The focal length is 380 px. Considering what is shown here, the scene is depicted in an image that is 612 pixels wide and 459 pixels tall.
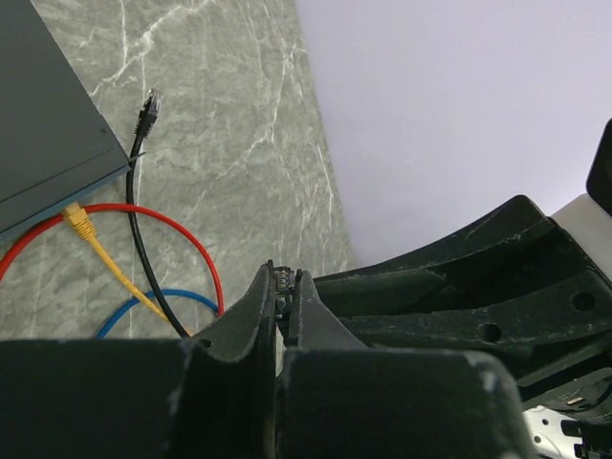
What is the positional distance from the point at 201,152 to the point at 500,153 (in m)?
0.47

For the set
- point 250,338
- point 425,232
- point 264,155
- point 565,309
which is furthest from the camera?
point 425,232

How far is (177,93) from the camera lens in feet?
1.36

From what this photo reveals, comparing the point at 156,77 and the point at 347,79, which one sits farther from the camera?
the point at 347,79

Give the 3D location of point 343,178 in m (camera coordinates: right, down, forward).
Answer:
(0.077, -0.105, 0.737)

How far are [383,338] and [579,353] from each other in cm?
6.9

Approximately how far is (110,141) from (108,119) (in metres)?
0.06

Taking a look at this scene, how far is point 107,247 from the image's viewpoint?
326 millimetres

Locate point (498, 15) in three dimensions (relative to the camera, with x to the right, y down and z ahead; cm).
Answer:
(29.3, -32.7, 55.9)

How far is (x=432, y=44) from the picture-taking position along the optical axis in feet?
2.00

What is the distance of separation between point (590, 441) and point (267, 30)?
2.045 feet

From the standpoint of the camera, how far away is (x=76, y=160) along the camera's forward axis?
26.9 centimetres

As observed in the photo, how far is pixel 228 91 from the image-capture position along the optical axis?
1.604ft

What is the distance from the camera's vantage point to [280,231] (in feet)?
1.80

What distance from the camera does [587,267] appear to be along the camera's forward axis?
14.8 centimetres

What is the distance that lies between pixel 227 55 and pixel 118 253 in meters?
0.31

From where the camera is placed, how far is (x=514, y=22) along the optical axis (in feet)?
1.81

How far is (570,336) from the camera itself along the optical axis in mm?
129

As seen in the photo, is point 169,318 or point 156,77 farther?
point 156,77

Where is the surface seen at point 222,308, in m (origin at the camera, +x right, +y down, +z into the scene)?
(-0.091, 0.085, 0.415)

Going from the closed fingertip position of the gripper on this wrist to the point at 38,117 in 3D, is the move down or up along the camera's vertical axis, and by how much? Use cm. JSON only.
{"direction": "up", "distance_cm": 9.6}

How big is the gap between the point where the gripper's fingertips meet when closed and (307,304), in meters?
0.05

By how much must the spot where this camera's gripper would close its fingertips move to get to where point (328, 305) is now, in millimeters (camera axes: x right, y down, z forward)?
(17, 17, 27)

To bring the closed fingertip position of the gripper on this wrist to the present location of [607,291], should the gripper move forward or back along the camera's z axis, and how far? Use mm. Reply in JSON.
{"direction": "back", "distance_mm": 19}

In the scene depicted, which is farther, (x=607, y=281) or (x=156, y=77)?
(x=156, y=77)

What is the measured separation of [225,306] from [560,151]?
21.10 inches

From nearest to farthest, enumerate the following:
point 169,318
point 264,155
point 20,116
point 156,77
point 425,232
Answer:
point 20,116, point 169,318, point 156,77, point 264,155, point 425,232
